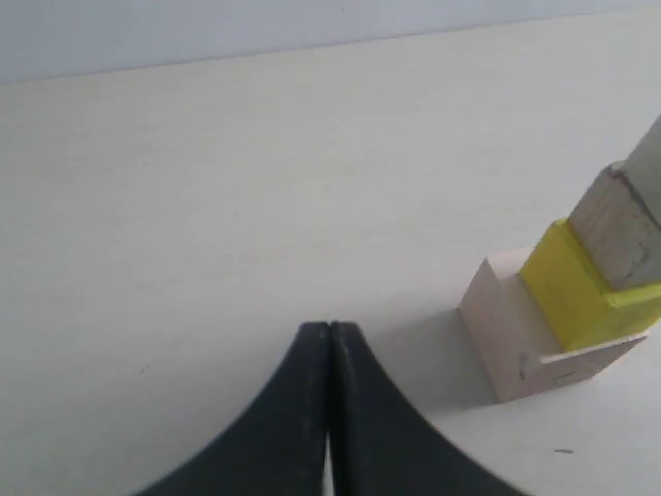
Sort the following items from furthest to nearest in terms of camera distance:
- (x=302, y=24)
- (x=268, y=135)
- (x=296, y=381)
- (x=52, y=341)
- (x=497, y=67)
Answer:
(x=497, y=67)
(x=302, y=24)
(x=268, y=135)
(x=52, y=341)
(x=296, y=381)

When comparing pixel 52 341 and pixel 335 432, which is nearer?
pixel 335 432

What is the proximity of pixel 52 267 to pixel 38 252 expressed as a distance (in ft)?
0.069

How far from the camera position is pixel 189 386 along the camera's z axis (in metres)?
0.379

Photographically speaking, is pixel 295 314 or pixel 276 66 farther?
pixel 276 66

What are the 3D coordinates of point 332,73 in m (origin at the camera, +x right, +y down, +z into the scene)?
(0.004, -0.177, 0.597)

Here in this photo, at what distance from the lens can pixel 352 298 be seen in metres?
0.426

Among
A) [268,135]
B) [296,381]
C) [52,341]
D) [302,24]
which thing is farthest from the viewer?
[302,24]

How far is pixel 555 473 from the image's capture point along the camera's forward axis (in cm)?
35.3

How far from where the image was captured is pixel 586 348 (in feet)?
1.051

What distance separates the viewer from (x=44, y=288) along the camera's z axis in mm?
423

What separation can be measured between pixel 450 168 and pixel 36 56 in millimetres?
446

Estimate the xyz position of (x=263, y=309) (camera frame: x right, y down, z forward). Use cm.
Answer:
(-5.3, 6.9, 41.8)

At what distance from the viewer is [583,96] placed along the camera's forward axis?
587 mm

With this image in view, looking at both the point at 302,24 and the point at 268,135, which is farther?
the point at 302,24

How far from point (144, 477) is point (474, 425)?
23.1cm

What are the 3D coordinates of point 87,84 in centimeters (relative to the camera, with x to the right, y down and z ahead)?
(-26.8, -15.6, 57.0)

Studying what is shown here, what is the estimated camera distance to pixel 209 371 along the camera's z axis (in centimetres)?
38.6

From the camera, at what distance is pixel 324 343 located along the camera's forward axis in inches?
4.06

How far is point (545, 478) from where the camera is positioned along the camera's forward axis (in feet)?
1.149

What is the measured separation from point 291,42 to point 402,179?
8.54 inches

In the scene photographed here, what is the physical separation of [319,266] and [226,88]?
25.6cm

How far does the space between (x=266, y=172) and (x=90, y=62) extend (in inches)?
9.34
